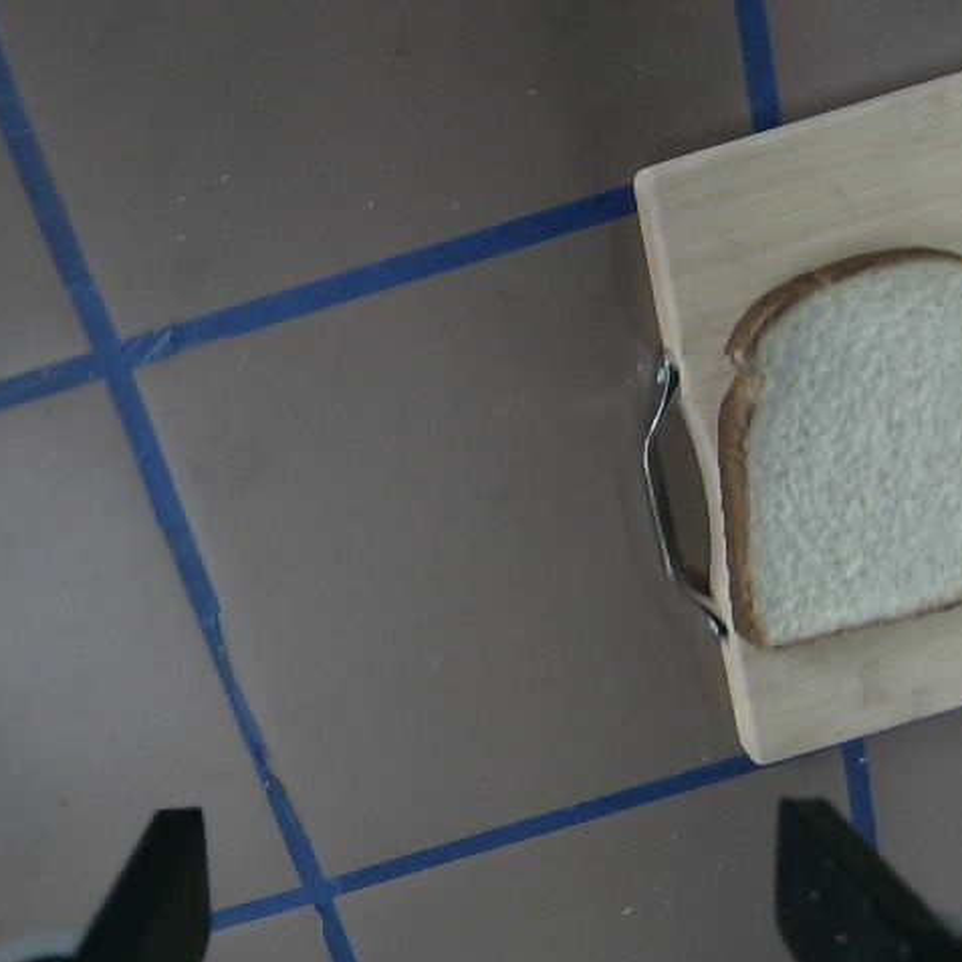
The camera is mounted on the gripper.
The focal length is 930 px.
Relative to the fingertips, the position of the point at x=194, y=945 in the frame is lower.
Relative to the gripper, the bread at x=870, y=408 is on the right.
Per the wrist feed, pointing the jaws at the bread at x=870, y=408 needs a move up.
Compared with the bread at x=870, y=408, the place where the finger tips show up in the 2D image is lower.
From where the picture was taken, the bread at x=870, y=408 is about 32.4 centimetres away.
